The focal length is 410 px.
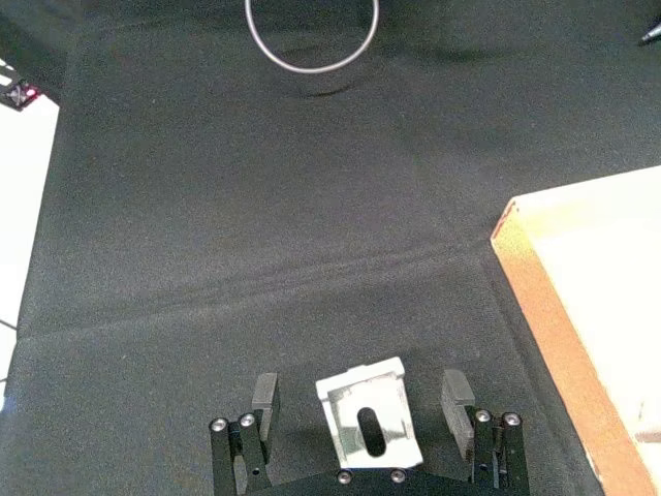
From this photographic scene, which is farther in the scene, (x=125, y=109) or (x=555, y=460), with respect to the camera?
(x=125, y=109)

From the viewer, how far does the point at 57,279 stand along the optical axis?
23.2cm

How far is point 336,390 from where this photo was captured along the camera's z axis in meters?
0.161

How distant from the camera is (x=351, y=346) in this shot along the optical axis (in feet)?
0.677

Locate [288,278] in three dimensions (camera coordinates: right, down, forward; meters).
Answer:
(-0.023, 0.016, 0.226)

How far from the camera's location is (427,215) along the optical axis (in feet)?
0.790

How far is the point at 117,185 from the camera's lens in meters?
0.262

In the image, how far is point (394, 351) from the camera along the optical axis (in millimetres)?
204

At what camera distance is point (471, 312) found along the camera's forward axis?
0.693 ft

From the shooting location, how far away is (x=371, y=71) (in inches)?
11.91

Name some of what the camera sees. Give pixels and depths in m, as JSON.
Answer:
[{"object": "angle iron", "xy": [369, 423], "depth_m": 0.184}]

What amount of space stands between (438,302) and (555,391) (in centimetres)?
6.7

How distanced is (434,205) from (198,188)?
14.7 cm

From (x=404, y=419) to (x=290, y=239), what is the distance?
0.377 feet

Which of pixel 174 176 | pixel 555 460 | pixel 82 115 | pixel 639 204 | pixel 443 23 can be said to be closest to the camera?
pixel 555 460

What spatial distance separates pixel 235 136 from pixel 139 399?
0.173 m

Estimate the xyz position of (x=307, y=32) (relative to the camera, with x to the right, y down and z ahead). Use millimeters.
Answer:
(-18, -175, 327)
